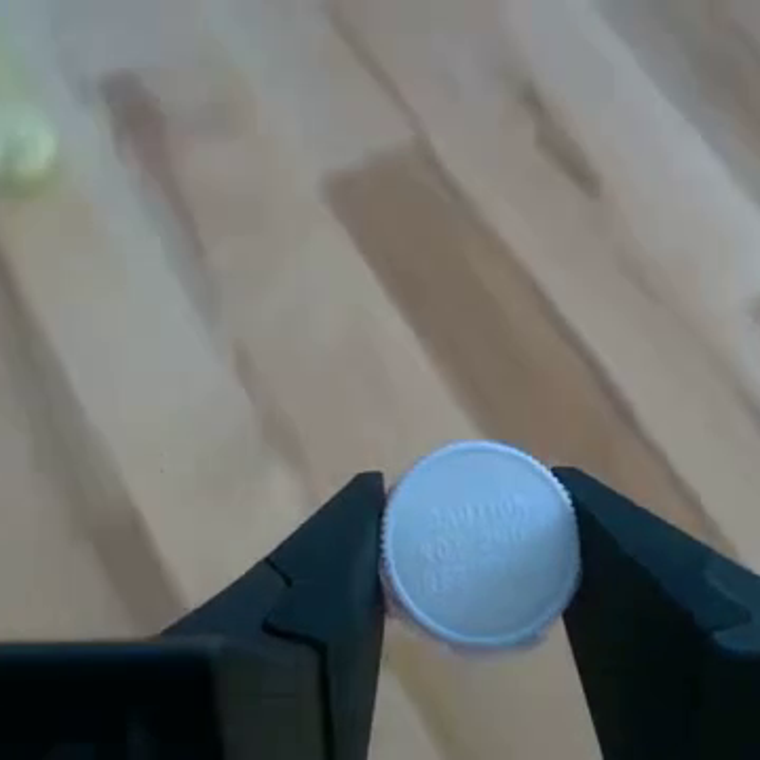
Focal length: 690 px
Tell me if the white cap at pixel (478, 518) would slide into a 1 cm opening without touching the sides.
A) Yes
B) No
B
